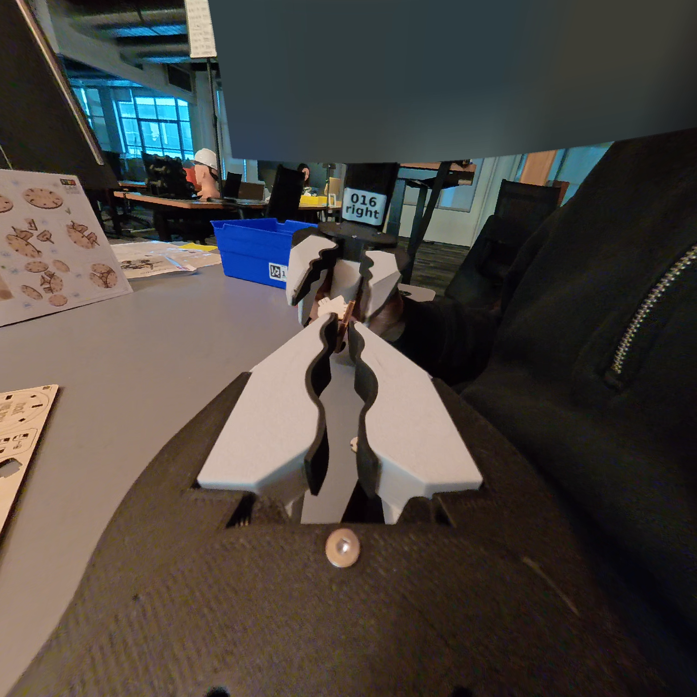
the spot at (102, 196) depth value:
3316 mm
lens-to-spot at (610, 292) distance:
162 mm
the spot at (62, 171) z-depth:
409 mm
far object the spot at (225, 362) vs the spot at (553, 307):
the spot at (225, 362)
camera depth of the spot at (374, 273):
194 mm
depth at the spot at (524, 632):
41 mm
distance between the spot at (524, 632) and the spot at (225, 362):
322 mm
